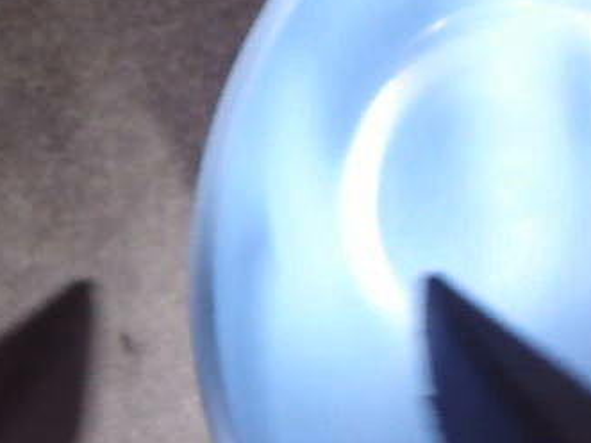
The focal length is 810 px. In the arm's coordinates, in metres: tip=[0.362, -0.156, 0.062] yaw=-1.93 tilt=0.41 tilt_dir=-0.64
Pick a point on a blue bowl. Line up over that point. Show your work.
Blue bowl: pixel (525, 81)
Going straight down, the gripper lands at: (266, 299)
Error right in the image ≈ 0.054 m
Error up in the image ≈ 0.035 m
Image right, in the arm's axes = (cos(yaw), sin(yaw)) = (cos(-1.93), sin(-1.93)) = (-0.352, -0.936)
Image up, in the arm's axes = (-sin(yaw), cos(yaw)) = (0.936, -0.352)
Move = error right × image right + error up × image up = 0.054 × (-0.352, -0.936) + 0.035 × (0.936, -0.352) = (0.014, -0.063) m
Target = tip + move = (0.362, -0.156) + (0.014, -0.063) = (0.376, -0.219) m
Length of the move = √(0.014² + (-0.063)²) = 0.065 m
Lined up to begin with (within 0.02 m)? 0.065 ≥ 0.02, so no
